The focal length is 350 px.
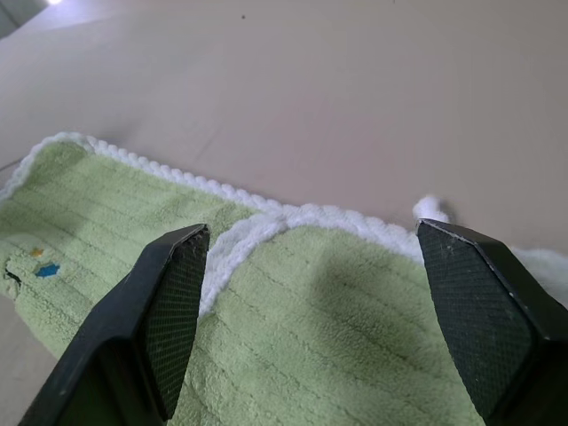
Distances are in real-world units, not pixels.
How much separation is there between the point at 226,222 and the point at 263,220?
20 mm

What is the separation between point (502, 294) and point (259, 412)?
8.7cm

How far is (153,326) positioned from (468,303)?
0.064 metres

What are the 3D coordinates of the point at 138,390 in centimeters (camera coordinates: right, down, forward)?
(-2.5, 3.2, 6.2)

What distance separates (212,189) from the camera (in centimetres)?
18.7

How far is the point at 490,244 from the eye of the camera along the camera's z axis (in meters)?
0.073

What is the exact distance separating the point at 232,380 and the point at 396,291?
0.066 meters

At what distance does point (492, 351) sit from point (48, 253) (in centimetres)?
20.6

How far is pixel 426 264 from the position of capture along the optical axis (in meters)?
0.096

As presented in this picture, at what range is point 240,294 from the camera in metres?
0.145

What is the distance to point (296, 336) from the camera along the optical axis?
0.417 feet

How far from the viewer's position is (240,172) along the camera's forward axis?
0.666 ft

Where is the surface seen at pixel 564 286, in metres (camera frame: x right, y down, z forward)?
(0.091, 0.024, 0.111)

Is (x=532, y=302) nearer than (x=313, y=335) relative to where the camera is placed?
Yes

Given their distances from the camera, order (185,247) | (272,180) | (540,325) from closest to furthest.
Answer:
(540,325), (185,247), (272,180)

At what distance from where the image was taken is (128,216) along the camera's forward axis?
194 millimetres

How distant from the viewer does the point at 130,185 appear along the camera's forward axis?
211 millimetres

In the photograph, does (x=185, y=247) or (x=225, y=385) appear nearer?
(x=185, y=247)

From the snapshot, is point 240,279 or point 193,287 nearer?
point 193,287

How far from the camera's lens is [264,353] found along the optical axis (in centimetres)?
12.7

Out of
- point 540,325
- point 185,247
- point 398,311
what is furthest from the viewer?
point 398,311

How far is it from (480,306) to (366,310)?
57 mm

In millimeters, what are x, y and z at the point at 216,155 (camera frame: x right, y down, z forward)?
(-40, -36, 221)
